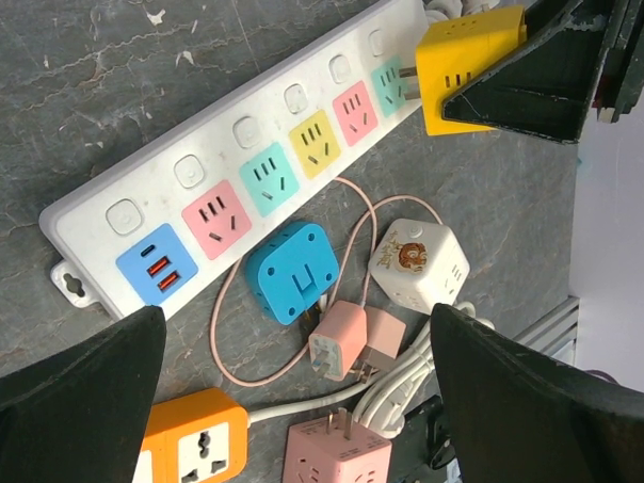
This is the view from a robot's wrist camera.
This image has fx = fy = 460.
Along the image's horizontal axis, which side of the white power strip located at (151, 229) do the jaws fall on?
right
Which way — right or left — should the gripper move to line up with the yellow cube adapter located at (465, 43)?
right
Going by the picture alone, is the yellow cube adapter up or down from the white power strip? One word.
up
